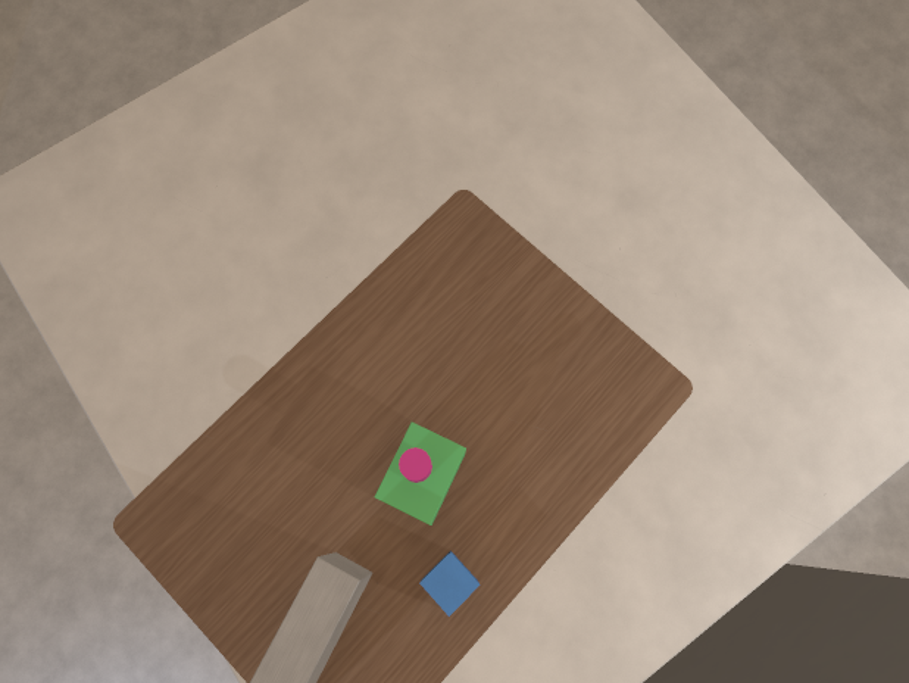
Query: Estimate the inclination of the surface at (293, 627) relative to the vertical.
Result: 90 deg
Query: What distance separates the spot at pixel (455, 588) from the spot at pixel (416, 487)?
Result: 8.8 centimetres
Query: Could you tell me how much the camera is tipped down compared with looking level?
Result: 75 deg
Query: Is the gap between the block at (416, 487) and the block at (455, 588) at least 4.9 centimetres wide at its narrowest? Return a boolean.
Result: False
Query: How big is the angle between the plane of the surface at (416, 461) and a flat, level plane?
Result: 0 deg
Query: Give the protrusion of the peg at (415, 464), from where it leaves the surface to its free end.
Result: 2.7 centimetres
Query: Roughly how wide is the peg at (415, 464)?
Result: 2.6 centimetres
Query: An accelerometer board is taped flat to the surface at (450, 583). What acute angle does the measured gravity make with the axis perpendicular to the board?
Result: 0 deg
